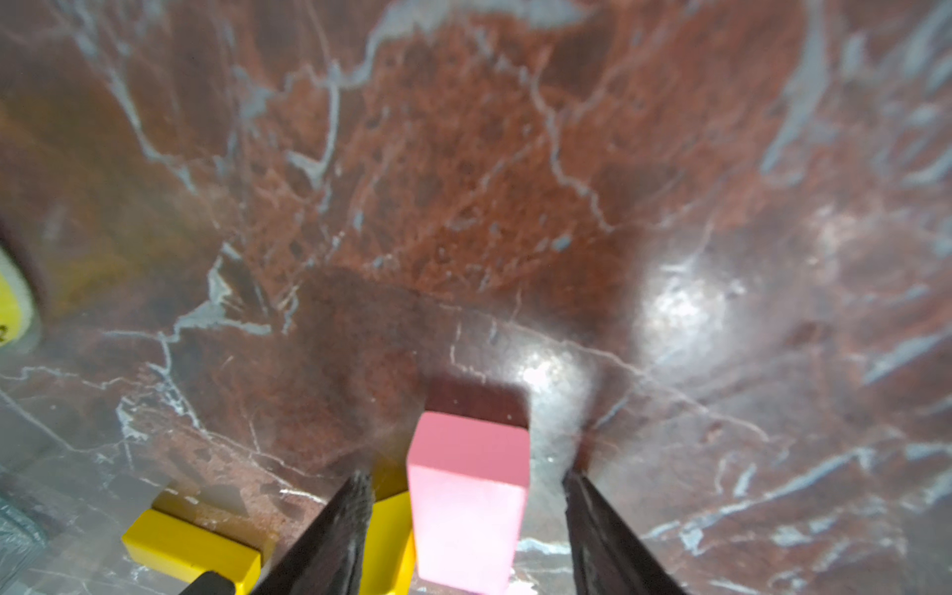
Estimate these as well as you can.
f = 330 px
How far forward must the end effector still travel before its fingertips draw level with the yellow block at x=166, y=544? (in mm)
~29 mm
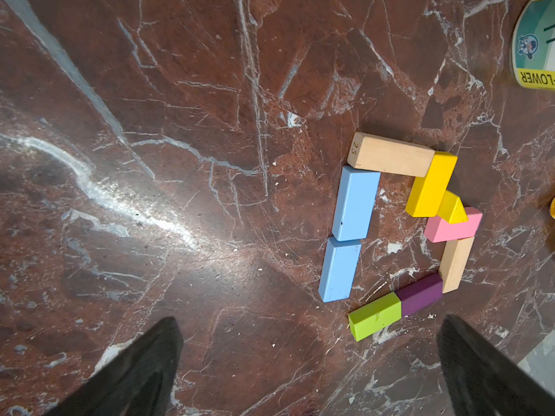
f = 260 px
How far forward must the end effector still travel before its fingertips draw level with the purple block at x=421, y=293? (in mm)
~156 mm
